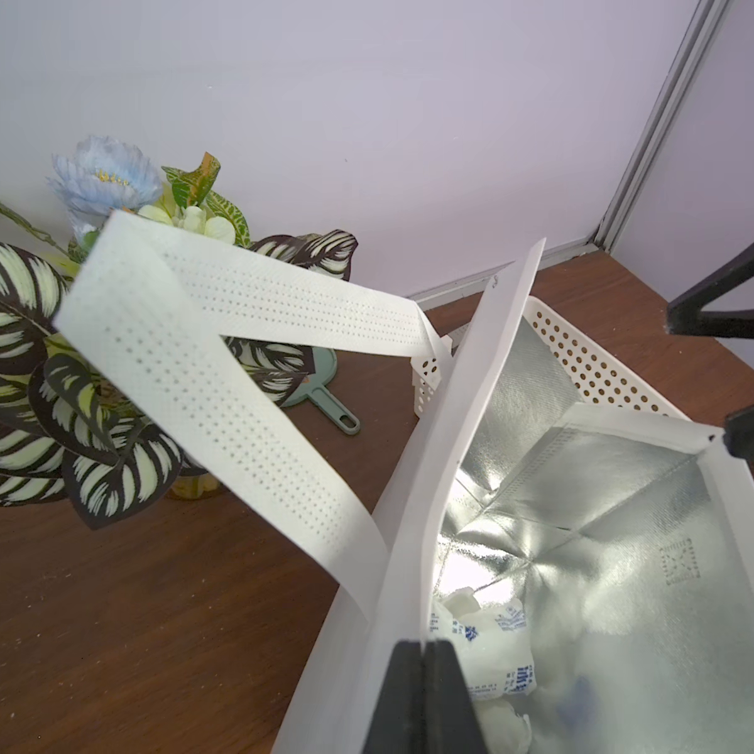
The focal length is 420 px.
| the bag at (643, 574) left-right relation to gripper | right |
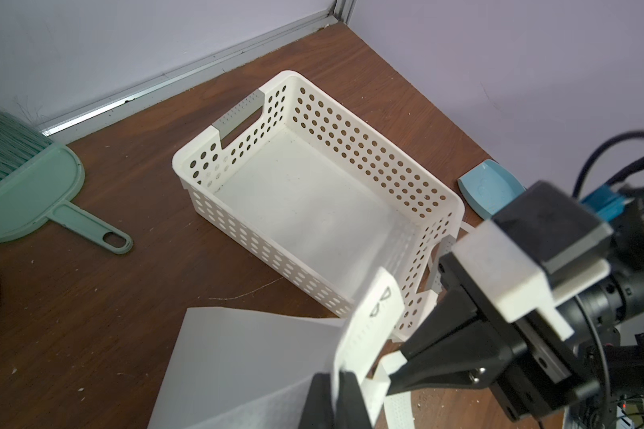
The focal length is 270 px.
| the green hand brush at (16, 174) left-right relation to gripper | left |
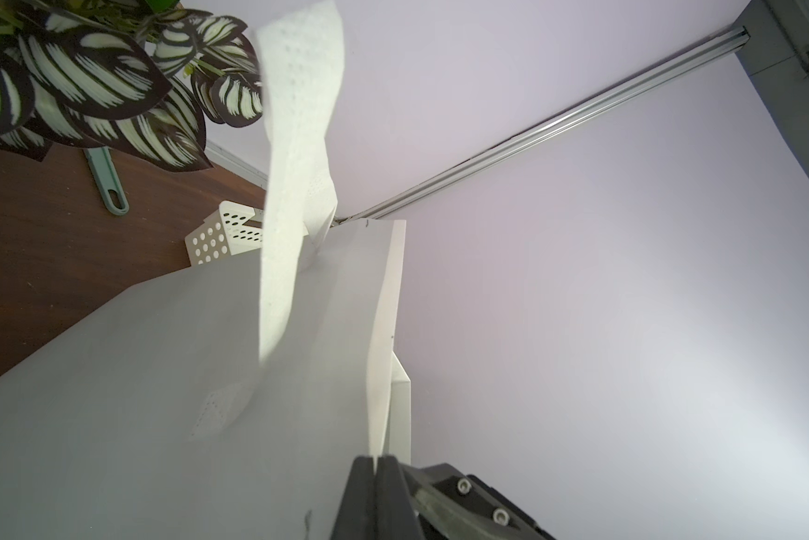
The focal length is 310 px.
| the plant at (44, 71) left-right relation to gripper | left |
